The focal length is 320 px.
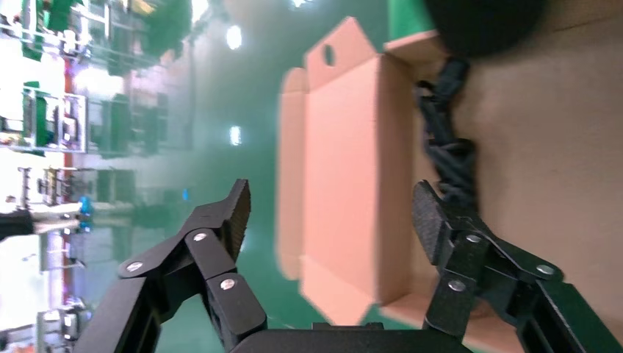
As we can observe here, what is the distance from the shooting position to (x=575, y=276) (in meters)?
0.232

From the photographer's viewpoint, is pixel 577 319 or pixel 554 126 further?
pixel 554 126

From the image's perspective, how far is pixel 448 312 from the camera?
0.266ft

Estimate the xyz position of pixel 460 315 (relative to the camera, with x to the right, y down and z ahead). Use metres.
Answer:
(0.037, 0.034, 0.080)

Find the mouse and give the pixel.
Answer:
(485, 18)

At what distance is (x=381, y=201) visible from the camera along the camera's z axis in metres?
0.320

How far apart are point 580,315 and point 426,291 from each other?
0.250 m

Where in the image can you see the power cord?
[449, 147]

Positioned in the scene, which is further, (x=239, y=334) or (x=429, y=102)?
(x=429, y=102)

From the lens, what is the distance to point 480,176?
0.908 feet

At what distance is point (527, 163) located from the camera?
252 millimetres

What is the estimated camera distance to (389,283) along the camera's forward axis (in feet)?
1.056

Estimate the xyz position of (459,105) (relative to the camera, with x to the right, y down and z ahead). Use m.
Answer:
(0.133, -0.068, 0.289)

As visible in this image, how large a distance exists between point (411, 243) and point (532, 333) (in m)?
0.236

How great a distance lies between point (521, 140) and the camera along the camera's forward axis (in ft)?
0.834

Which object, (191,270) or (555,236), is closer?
(191,270)

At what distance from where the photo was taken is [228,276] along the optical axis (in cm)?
9.4

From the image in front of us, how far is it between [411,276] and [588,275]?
143 millimetres

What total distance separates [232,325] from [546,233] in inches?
10.21
